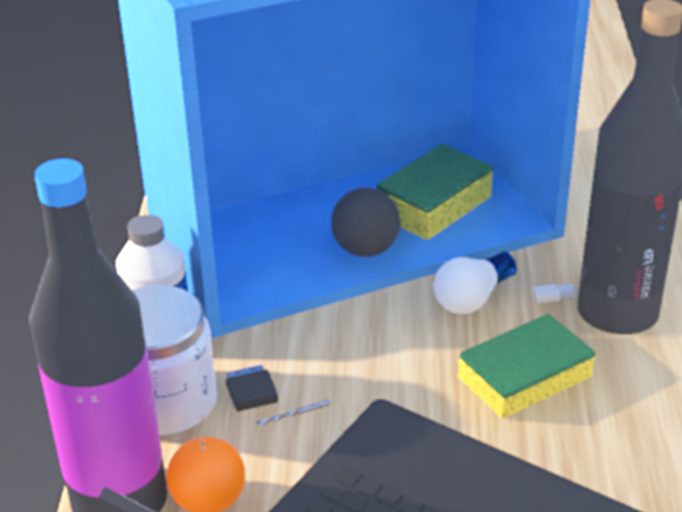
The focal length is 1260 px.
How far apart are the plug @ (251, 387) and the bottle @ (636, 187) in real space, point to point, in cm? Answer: The direct distance between the plug @ (251, 387) and the bottle @ (636, 187) works out to 36.4 cm.
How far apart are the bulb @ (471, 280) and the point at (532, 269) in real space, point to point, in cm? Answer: The direct distance between the bulb @ (471, 280) and the point at (532, 269) works out to 11.0 cm.
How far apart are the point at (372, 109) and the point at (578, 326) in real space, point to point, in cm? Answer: The direct distance between the point at (372, 109) and the point at (578, 326) works out to 32.2 cm.
